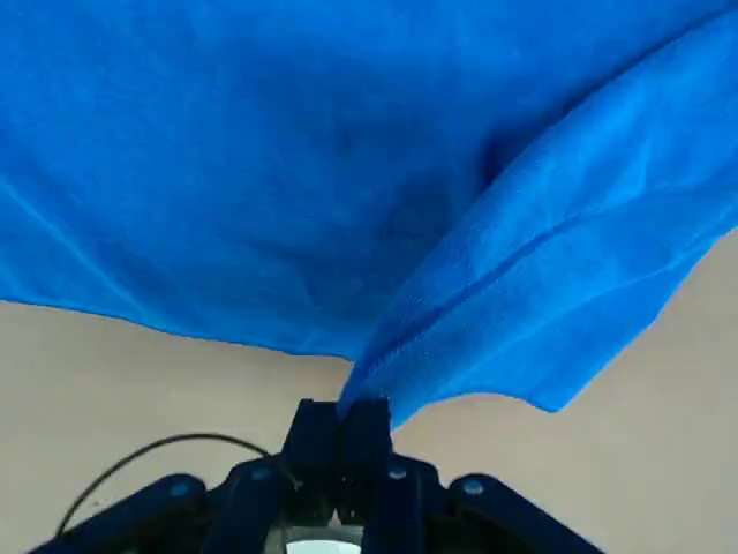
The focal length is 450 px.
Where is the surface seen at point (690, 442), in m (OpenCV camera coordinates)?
(0.290, 0.147, 0.404)

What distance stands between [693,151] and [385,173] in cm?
16.9

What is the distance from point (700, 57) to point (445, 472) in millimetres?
360

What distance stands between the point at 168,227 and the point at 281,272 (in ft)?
0.234

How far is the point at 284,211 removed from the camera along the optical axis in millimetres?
260

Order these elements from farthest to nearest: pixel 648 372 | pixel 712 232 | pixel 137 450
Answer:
pixel 137 450, pixel 648 372, pixel 712 232

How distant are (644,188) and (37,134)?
326 millimetres

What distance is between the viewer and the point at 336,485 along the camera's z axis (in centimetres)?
11.1

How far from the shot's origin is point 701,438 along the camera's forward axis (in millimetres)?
400

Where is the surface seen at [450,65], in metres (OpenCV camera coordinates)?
(0.038, -0.107, 0.220)

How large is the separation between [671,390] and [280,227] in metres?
0.338

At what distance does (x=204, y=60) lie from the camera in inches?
8.45

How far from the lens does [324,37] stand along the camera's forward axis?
211mm

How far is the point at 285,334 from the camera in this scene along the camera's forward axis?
1.022ft

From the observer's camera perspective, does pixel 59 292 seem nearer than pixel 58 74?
No

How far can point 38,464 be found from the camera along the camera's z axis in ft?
1.283

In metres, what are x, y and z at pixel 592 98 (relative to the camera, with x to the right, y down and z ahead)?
(0.109, -0.091, 0.220)

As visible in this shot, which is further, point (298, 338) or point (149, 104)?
point (298, 338)

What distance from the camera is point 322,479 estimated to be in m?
0.109

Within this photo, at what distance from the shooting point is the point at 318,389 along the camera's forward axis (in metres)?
0.349

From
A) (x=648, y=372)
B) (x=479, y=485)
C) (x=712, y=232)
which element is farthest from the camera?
(x=648, y=372)

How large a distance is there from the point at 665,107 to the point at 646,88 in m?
0.017

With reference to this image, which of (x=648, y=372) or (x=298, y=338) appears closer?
(x=298, y=338)
